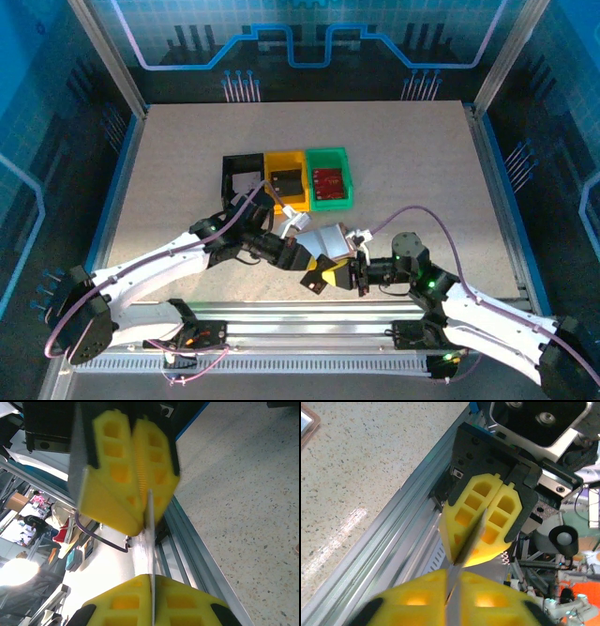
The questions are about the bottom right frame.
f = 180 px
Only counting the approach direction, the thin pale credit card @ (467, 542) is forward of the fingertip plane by 27 mm.
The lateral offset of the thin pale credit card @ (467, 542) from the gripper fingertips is 9 mm right.
